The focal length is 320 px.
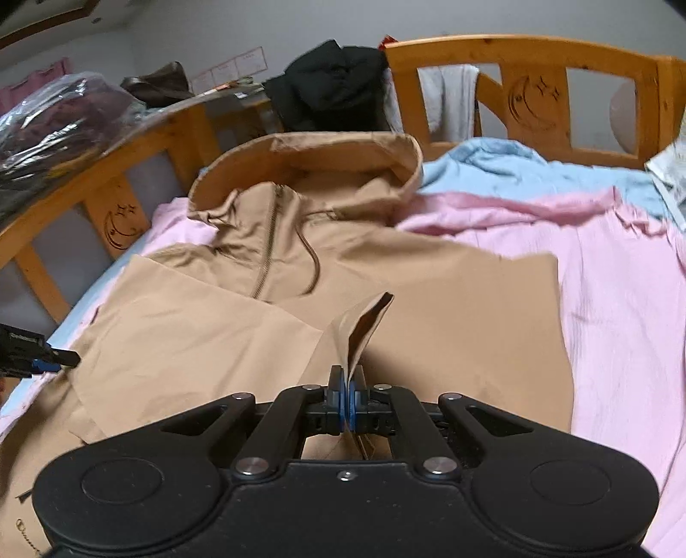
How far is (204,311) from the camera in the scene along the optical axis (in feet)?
1.06

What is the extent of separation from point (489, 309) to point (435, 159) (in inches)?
15.94

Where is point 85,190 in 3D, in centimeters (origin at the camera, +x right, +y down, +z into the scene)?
(-52.5, -21.1, 44.9)

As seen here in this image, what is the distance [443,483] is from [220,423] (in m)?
0.06

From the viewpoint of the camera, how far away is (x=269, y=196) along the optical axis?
0.35 m

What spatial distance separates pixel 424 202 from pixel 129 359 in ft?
1.31

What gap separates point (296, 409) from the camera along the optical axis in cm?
8.4

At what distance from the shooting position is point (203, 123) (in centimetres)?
65.7

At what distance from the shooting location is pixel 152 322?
1.064 feet

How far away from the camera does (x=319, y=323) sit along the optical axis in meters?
0.27

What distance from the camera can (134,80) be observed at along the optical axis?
0.48m

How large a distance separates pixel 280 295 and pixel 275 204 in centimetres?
11.6

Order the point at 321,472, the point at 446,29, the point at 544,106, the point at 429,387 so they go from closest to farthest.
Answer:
the point at 321,472 < the point at 429,387 < the point at 544,106 < the point at 446,29

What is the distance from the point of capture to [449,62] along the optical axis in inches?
16.09

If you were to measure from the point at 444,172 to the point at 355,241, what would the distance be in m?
0.26

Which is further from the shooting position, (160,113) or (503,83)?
(160,113)

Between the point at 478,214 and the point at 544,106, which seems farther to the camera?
the point at 544,106

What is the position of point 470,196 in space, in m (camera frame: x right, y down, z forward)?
(0.156, -0.126, 0.370)

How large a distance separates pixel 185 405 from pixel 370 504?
240mm

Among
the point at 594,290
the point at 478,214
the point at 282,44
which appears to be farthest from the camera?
the point at 282,44

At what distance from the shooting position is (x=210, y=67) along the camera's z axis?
6.647 ft

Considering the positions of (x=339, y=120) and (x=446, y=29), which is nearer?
(x=339, y=120)

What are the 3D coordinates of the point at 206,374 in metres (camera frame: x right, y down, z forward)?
(-0.125, 0.069, 0.257)
